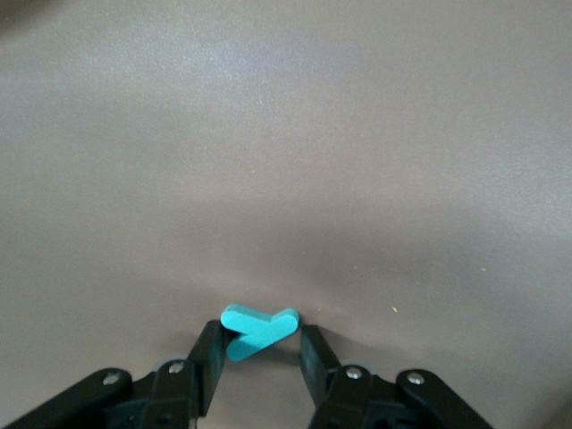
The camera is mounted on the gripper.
Estimate how far the brown table @ (x=286, y=134) lies from point (x=256, y=57) in the physical scene. Answer in a sentence.
Answer: The estimated distance from the brown table @ (x=286, y=134) to point (x=256, y=57) is 0.033 metres.
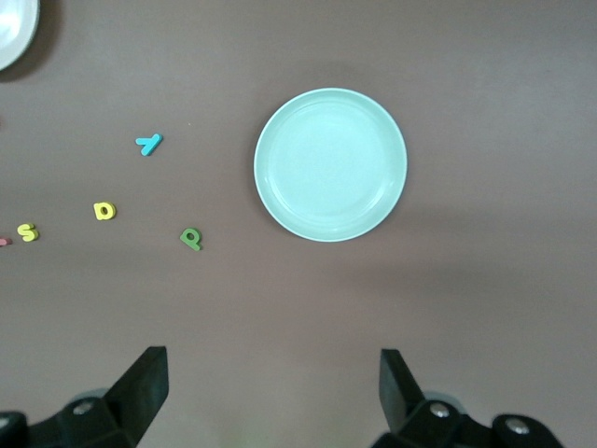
Estimate how far point (x=113, y=147) lies from point (x=97, y=381) in the physical scene. Answer in a sentence.
Answer: The estimated distance from point (x=113, y=147) to point (x=97, y=381) is 0.380 metres.
